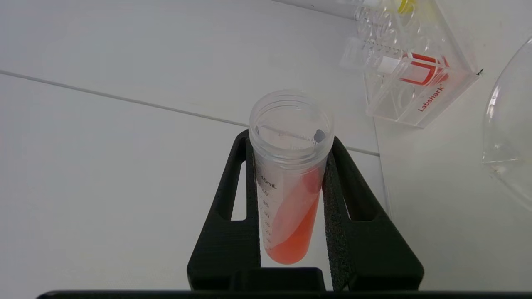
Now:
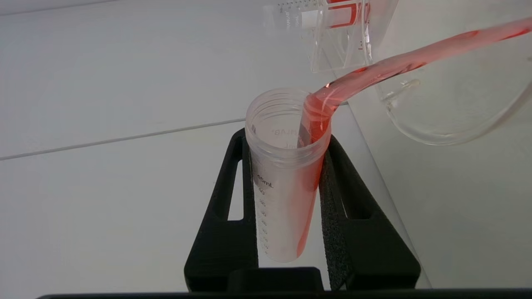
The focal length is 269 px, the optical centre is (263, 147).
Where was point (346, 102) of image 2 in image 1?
[378, 154]
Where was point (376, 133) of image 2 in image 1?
[400, 194]
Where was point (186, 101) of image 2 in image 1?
[228, 94]
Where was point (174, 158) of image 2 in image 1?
[199, 142]
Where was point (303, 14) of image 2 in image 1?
[384, 58]
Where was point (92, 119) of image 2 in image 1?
[133, 75]
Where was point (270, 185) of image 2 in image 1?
moved
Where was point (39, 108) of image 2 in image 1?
[86, 45]
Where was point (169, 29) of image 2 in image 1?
[234, 23]
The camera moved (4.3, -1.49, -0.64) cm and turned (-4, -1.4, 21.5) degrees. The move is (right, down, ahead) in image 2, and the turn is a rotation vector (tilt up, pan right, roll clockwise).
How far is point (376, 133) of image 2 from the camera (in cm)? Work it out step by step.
Same point in image 1: (400, 194)
Lens distortion: small
Corrected for the turn = (400, 194) rotated by (4, 1.4, -21.5) degrees = (412, 121)
Disparity in x = 412 - 376 = 36 px
Pixels from centre = 412 - 263 = 149 px
Depth = (focal length * move right - pixels from centre * move ahead) / disparity = (269 * 4.3 - 149 * (-0.64)) / 36 = (1156.7 - (-95.36)) / 36 = 1252.06 / 36 = 34.8 cm
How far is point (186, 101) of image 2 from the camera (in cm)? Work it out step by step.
Same point in image 1: (228, 94)
Lens distortion: small
Corrected for the turn = (228, 94) rotated by (4, 1.4, -21.5) degrees = (213, 90)
Disparity in x = 213 - 186 = 27 px
Pixels from centre = 213 - 263 = -50 px
Depth = (focal length * move right - pixels from centre * move ahead) / disparity = (269 * 4.3 - (-50) * (-0.64)) / 27 = (1156.7 - 32) / 27 = 1124.7 / 27 = 41.7 cm
